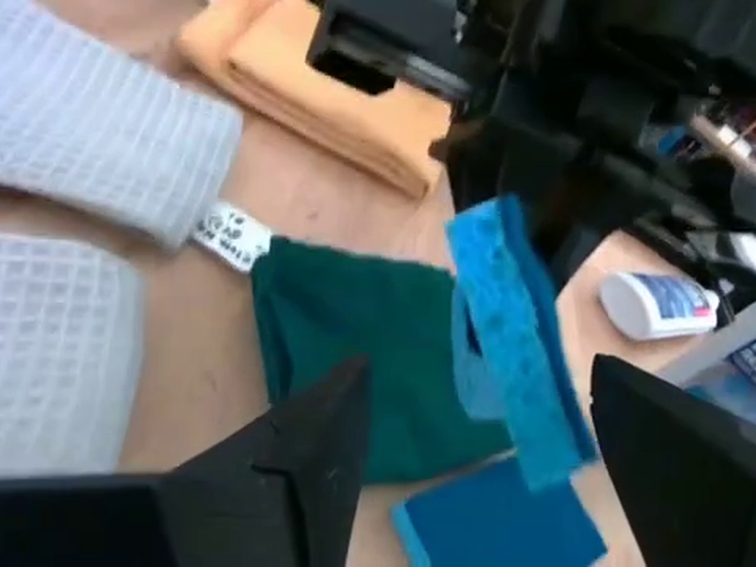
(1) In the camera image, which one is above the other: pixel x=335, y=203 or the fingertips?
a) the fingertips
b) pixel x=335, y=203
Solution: b
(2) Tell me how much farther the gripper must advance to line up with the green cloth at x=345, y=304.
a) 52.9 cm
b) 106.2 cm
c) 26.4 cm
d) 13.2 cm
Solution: d
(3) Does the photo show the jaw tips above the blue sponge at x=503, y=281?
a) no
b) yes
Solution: a
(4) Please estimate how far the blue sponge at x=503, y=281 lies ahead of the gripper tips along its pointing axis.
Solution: 1.4 cm
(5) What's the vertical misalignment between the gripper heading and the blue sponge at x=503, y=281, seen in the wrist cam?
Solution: 1.6 cm up
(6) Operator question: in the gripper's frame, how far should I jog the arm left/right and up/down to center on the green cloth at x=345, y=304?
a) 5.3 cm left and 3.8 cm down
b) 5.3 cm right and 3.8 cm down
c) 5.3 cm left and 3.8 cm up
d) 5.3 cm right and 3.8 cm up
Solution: a
